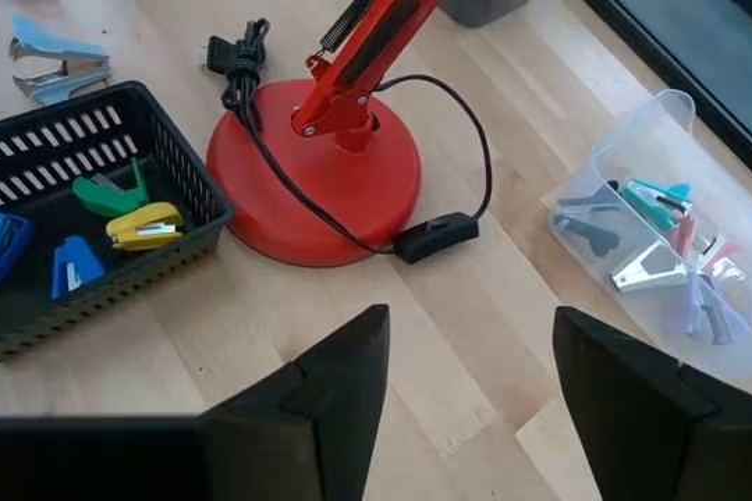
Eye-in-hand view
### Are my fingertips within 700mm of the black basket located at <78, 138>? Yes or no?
Yes.

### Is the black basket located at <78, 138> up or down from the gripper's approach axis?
Up.

